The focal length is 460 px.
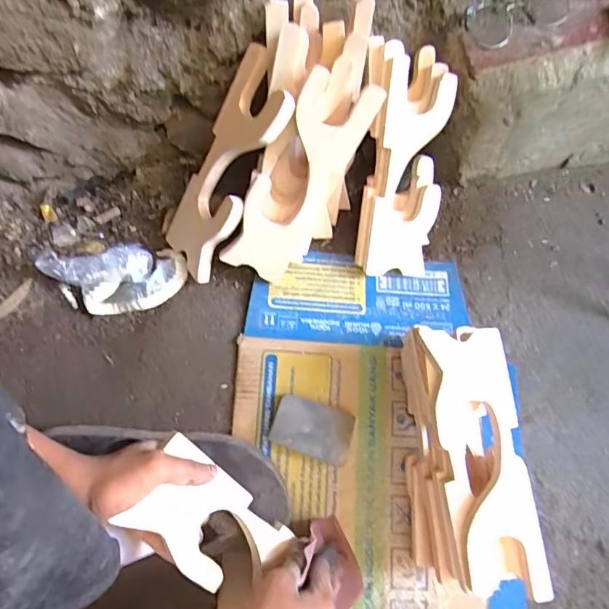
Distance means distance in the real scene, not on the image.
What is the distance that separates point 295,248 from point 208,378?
171 mm

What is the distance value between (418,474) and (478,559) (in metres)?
0.09

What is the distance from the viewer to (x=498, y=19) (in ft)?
1.55

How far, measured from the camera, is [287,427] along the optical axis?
18.29 inches

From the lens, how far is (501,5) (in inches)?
18.51

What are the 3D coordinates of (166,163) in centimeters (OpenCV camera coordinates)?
(-16.7, -17.0, 55.7)

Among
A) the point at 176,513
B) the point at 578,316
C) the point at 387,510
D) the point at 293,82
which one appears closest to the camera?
the point at 176,513

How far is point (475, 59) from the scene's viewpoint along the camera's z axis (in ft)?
1.51

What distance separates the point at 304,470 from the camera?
482mm

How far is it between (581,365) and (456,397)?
0.22 metres

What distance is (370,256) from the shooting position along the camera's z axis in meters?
0.53

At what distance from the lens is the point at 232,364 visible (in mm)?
497

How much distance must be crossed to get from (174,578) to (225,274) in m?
0.32

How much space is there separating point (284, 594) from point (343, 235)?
0.38m

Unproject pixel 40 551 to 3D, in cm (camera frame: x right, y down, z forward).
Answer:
(-13.4, 12.6, 23.4)

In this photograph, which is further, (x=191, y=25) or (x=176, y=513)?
(x=191, y=25)

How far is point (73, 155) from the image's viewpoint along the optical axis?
0.51 meters

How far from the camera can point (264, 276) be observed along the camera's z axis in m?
0.52

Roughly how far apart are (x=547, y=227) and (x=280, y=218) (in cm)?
35.1

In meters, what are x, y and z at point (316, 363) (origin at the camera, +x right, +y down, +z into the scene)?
(0.013, 0.065, 0.505)

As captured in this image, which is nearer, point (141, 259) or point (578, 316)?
point (141, 259)

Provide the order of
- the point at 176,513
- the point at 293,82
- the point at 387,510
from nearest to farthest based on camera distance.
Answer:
the point at 176,513, the point at 293,82, the point at 387,510

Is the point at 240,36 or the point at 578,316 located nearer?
the point at 240,36
